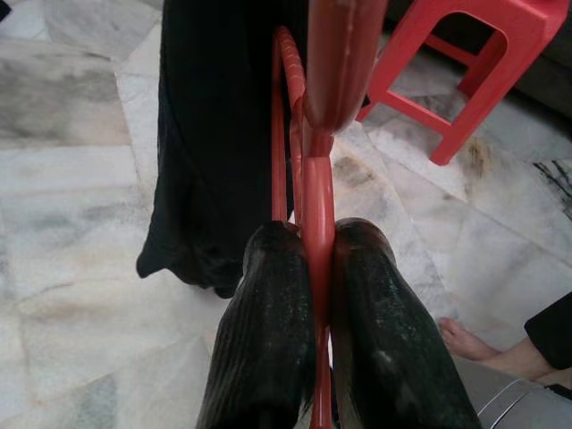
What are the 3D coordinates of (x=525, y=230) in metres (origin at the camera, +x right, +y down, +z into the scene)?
(0.699, 0.047, 1.050)

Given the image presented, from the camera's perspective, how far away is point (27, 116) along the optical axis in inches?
33.64

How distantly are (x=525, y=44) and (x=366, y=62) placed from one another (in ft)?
3.039

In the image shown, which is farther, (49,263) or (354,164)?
(354,164)

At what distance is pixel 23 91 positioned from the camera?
0.877 m

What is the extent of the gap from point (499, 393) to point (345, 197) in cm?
73.6

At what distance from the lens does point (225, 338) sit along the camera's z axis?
0.062m

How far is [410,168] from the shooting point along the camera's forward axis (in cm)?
104.6

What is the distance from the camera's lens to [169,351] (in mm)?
716

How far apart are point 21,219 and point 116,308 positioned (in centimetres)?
28.0

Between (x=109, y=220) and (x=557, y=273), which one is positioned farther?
(x=557, y=273)

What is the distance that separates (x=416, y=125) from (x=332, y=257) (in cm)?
114.0

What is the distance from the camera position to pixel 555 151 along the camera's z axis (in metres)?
1.200

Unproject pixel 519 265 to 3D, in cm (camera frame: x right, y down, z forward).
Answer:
(64.6, 14.4, 99.7)

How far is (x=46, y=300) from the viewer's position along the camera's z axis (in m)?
0.702

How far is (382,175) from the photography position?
3.327 ft

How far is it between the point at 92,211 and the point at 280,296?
844mm

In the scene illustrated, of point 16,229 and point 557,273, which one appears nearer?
point 16,229

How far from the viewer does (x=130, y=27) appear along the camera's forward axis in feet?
3.311

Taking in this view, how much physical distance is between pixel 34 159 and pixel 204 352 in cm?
57.7

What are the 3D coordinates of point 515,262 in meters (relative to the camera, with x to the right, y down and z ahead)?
(0.634, 0.134, 0.997)
